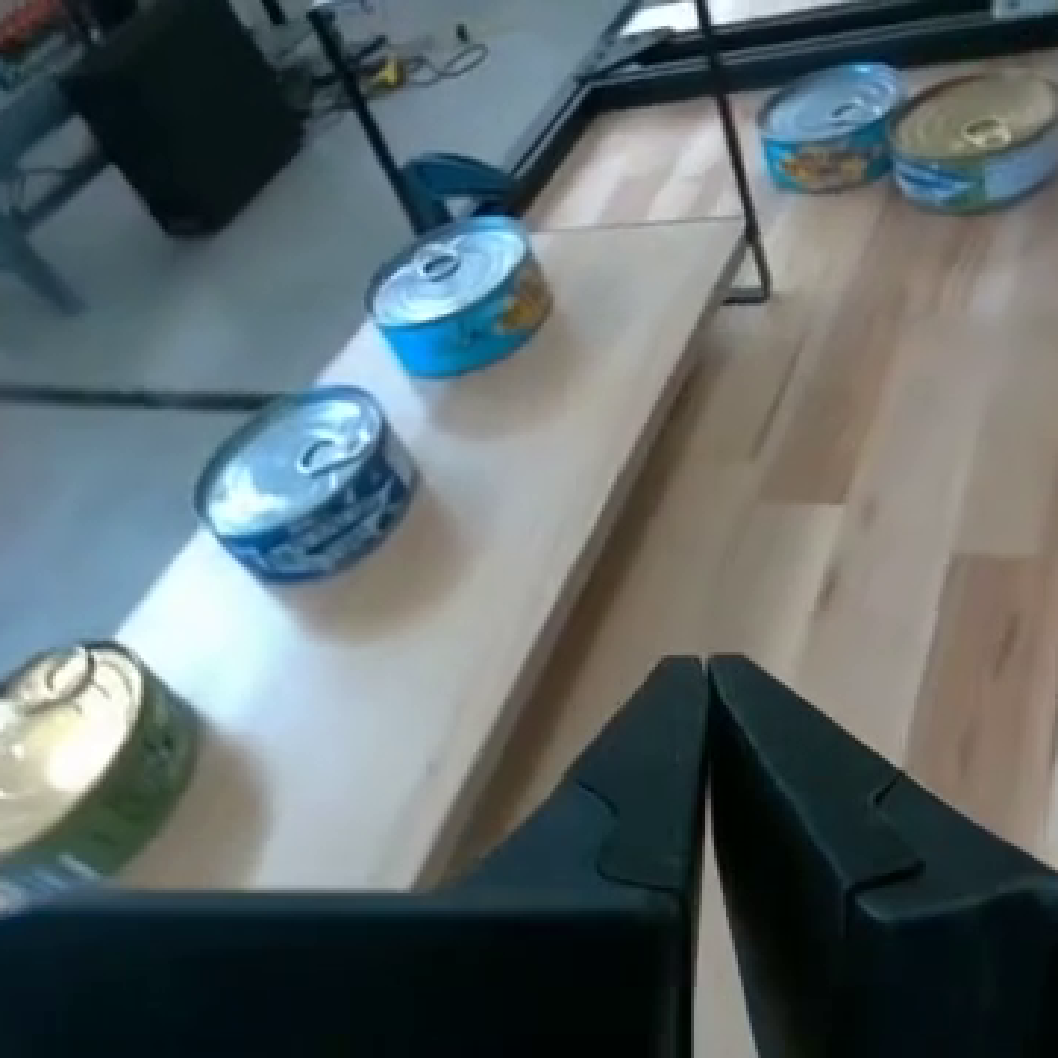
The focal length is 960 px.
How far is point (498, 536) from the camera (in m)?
0.367
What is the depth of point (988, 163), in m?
0.464
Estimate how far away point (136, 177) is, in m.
3.157
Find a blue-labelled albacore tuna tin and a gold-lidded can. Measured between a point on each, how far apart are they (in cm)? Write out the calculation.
Blue-labelled albacore tuna tin: at (310, 480), depth ≈ 37.2 cm
Gold-lidded can: at (977, 133), depth ≈ 47.6 cm
Difference across the image ≈ 35.1 cm
Depth difference = 47.6 - 37.2 = 10.4 cm
Total distance = √(difference across the image² + depth difference²) = √(35.1² + 10.4²) = 36.6 cm
